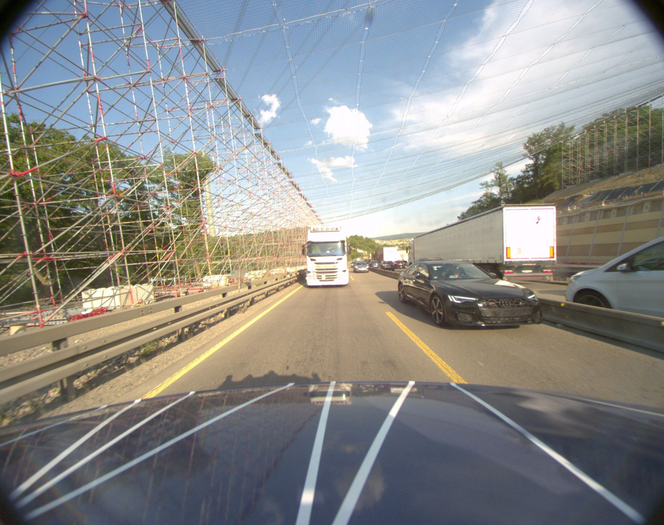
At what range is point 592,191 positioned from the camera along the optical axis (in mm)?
65564

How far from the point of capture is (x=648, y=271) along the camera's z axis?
4205 mm

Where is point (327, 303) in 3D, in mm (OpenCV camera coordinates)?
(-222, 1529, 9328)

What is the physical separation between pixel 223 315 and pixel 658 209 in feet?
226

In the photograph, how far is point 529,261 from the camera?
11650 mm

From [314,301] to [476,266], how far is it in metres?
10.6

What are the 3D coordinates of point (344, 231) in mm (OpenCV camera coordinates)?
(810, -2480, 17027)

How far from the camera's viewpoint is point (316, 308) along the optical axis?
27.5 ft

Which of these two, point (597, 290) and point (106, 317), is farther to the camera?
point (106, 317)

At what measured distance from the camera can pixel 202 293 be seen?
12.4 meters

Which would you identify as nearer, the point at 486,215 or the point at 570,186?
the point at 486,215

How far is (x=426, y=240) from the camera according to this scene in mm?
21950

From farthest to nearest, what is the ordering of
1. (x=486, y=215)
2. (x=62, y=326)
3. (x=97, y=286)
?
(x=97, y=286) > (x=486, y=215) > (x=62, y=326)

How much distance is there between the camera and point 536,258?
38.3 ft

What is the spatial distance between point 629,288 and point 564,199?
94.7m

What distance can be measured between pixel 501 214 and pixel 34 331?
1898cm

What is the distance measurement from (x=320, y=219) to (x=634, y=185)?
76.8 m

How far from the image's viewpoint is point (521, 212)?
11.7 m

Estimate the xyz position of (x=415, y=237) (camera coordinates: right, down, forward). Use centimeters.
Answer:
(874, -297, 2488)

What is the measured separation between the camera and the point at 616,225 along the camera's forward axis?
45.4 metres

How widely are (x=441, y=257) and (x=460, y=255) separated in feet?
10.0

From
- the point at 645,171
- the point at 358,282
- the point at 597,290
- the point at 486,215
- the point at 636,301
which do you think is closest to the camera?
the point at 636,301

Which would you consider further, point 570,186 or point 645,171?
point 570,186
